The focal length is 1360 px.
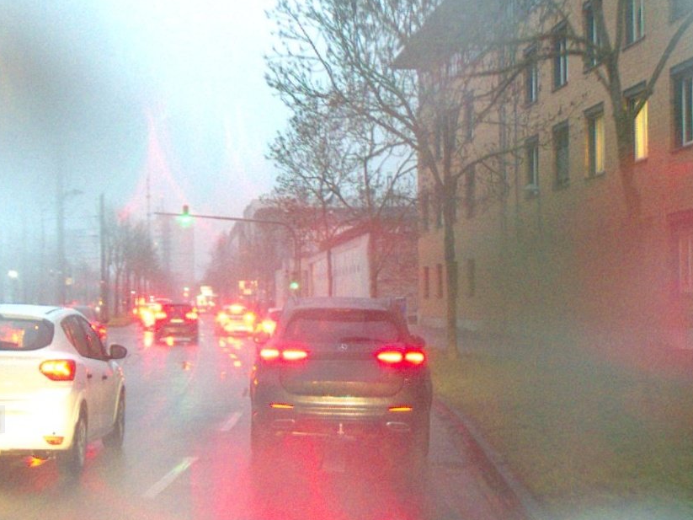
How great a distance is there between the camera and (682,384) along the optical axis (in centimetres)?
2015

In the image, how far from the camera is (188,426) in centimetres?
1299

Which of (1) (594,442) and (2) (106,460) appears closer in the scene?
(2) (106,460)

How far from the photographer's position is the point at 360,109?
30.3 m

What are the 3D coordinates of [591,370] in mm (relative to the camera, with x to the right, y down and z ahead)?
(4506, 1942, 25189)

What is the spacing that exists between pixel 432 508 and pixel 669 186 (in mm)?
24154

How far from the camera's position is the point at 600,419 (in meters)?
15.6

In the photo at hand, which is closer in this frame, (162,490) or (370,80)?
(162,490)

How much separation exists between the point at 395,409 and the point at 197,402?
1.91 meters

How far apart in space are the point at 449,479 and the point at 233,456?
81.8 inches

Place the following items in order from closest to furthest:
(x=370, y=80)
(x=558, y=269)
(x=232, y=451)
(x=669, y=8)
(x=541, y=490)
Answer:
(x=541, y=490) < (x=232, y=451) < (x=370, y=80) < (x=669, y=8) < (x=558, y=269)

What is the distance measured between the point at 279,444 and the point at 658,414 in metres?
5.22

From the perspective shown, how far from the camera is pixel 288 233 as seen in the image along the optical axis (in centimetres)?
1311

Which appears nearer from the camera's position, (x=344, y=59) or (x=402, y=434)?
(x=402, y=434)

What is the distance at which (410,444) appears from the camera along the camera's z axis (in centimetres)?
1307

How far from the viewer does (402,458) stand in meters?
13.0

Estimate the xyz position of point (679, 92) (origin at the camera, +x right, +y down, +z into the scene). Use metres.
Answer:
(8.44, -4.05, 35.16)

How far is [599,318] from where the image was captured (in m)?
41.5

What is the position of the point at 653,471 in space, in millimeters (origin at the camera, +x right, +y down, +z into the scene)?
(2543, 1668, 11338)

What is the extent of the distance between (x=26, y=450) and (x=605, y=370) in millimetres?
14331

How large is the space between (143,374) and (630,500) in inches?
162

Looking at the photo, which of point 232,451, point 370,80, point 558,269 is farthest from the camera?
point 558,269

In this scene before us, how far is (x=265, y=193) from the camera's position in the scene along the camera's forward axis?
13.2 meters
